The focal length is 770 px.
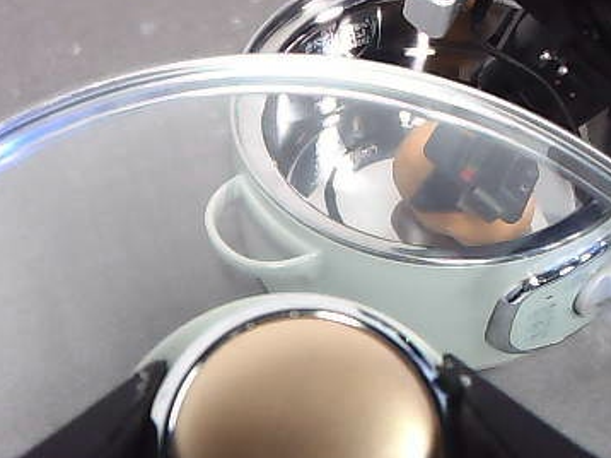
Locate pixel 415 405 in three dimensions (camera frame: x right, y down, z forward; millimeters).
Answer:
(15, 24, 106)

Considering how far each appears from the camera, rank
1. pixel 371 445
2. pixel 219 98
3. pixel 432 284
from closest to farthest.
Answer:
pixel 371 445
pixel 219 98
pixel 432 284

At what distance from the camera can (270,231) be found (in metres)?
0.338

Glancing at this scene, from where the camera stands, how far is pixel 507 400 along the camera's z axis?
111 mm

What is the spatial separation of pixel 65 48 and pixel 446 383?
2.114 feet

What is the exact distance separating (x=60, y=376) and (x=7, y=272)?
2.77 inches

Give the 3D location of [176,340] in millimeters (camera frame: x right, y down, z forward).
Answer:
(-21, 19, 128)

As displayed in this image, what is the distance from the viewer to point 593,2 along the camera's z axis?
1.052ft

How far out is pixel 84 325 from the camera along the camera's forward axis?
472 millimetres

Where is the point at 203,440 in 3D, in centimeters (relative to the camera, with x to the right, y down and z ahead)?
(-1.4, 2.8, 10.3)

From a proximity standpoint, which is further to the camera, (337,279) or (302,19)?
(302,19)

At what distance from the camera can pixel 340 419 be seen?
0.342 ft

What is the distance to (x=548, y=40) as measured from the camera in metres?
0.346

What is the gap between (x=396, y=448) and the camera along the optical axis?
10.3 cm

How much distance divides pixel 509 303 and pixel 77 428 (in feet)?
0.887

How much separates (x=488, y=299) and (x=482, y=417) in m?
0.244

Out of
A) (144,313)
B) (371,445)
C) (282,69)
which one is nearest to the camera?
(371,445)

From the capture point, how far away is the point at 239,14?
0.695 meters

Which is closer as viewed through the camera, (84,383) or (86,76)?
(84,383)

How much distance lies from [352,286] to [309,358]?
0.753 feet

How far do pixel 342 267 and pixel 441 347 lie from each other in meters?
0.078

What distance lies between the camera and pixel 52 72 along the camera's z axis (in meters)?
0.672

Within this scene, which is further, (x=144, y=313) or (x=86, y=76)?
(x=86, y=76)
